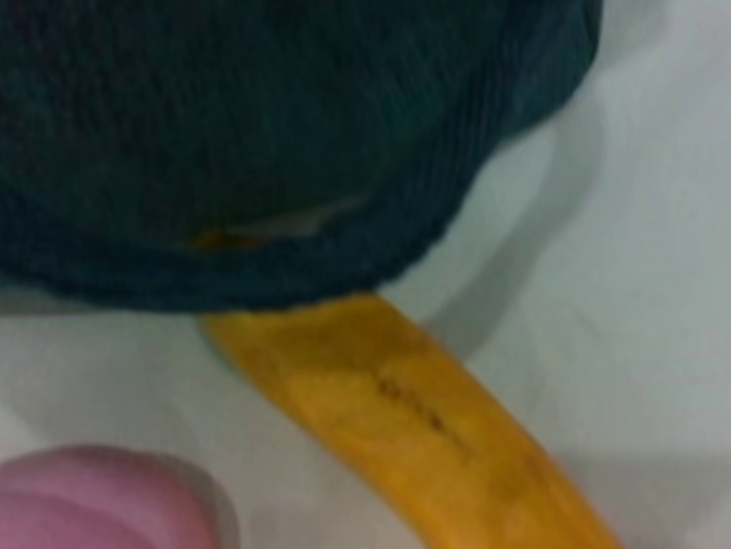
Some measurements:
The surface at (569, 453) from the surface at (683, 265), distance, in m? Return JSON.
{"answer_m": 0.059}
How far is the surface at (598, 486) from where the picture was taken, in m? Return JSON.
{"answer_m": 0.218}
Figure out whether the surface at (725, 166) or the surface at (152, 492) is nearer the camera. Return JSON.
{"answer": "surface at (152, 492)"}
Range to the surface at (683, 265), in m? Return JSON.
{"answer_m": 0.241}
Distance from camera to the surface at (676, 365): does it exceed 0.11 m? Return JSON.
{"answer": true}
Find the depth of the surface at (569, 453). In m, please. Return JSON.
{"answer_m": 0.221}
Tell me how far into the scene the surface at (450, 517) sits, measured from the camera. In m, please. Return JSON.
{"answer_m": 0.196}
